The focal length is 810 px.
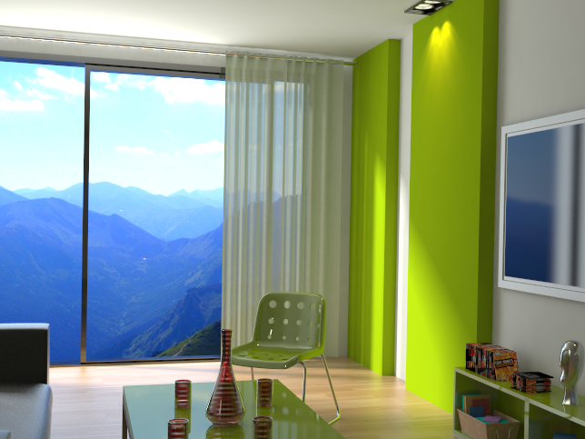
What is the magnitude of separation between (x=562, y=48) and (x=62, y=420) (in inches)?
139

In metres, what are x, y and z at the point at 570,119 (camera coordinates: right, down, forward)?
(1.38, -0.50, 3.93)

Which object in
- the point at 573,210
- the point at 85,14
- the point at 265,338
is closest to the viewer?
the point at 573,210

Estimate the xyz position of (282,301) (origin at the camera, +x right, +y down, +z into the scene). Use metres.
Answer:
(-0.06, 0.51, 5.06)

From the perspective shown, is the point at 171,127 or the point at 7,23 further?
the point at 171,127

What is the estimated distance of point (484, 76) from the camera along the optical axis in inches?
186

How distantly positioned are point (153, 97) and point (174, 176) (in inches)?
50.2

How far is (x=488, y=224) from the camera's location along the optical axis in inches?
186

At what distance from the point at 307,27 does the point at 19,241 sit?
7.76m

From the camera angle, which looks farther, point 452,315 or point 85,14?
point 85,14

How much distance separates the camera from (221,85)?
1293cm

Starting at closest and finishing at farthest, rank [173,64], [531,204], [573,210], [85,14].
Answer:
[573,210]
[531,204]
[85,14]
[173,64]

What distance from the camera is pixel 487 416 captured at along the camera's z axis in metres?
4.39

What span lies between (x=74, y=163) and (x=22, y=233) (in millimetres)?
1300

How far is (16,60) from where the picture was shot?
658 centimetres

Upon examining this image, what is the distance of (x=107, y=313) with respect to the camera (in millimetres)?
12705

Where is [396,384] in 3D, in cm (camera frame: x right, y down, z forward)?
(78, 123, 595)

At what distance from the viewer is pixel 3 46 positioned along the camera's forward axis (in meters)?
6.45

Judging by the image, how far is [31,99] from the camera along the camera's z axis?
12.4 metres

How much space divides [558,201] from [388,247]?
236cm

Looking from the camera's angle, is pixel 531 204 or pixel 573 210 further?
pixel 531 204

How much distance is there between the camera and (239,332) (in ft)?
22.2

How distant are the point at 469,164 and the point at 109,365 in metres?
3.45
